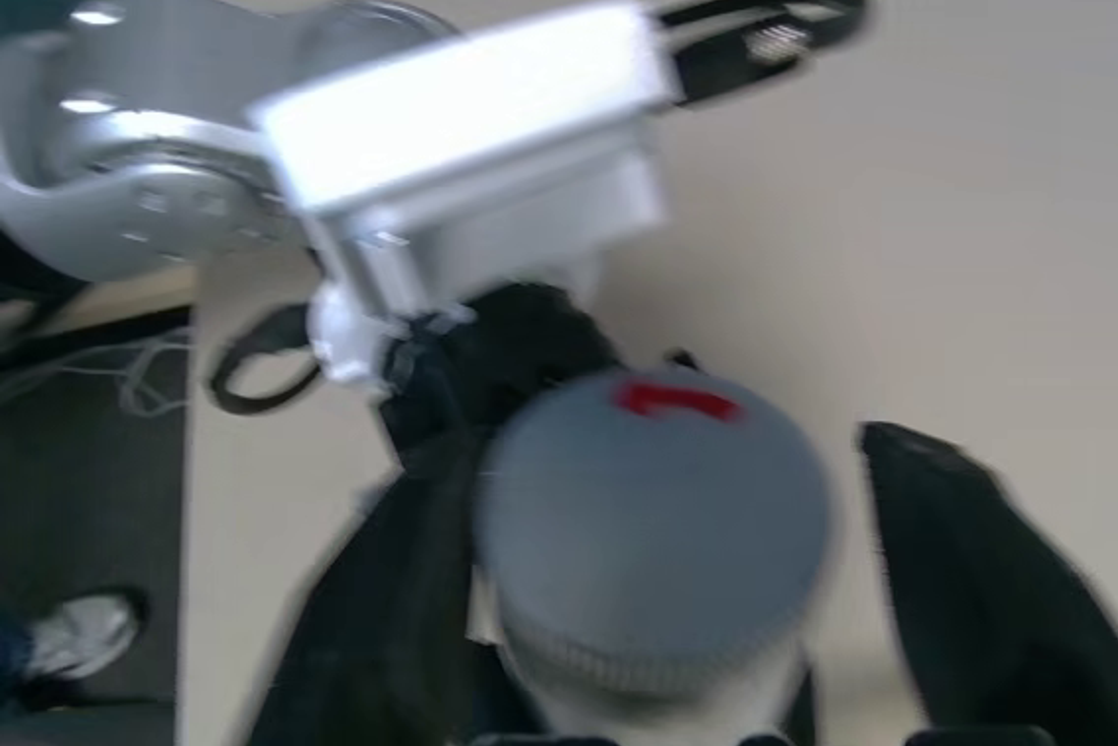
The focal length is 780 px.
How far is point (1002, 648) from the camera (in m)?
0.079
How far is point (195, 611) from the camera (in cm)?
28.4
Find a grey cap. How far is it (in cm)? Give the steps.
Pixel: (654, 506)
Opposite edges: (477, 532), (827, 532)
Size in the image = 827 − 477 = 350 px
Real size ≈ 4.7 cm
Distance from the camera = focal length × real size ÷ size in the image = 780 × 4.7 ÷ 350 = 10.5 cm
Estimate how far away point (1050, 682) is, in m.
0.075
